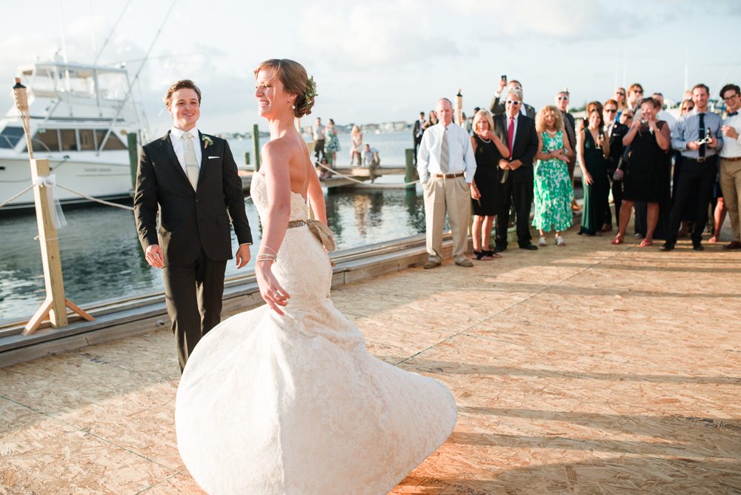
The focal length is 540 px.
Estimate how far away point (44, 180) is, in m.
4.238
